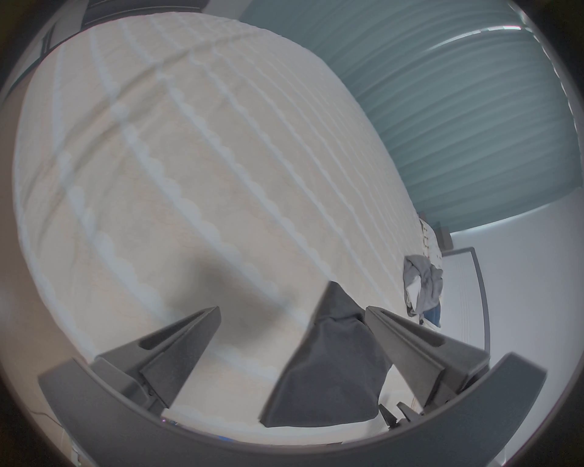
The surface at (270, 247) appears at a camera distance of 18 cm.
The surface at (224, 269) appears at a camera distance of 14 cm.
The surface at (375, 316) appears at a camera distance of 8 cm.
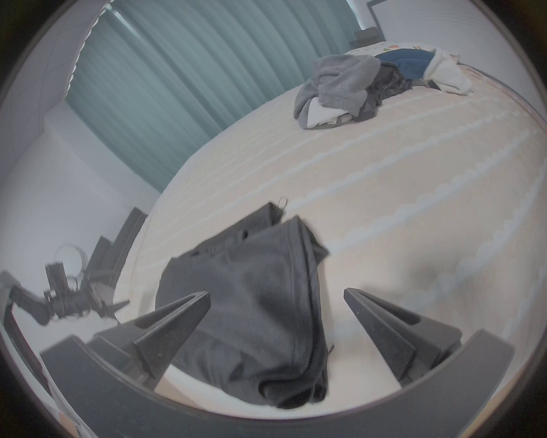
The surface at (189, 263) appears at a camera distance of 23 cm.
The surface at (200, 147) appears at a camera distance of 159 cm.
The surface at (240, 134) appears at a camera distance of 66 cm.
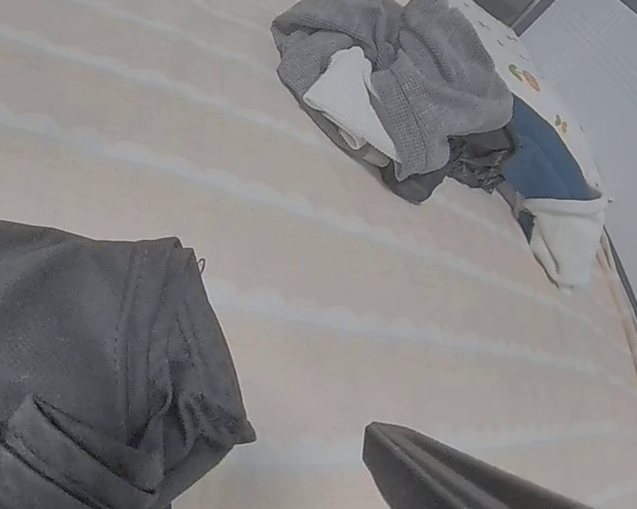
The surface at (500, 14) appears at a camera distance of 129 cm.
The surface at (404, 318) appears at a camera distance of 30 cm.
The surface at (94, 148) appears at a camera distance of 20 cm.
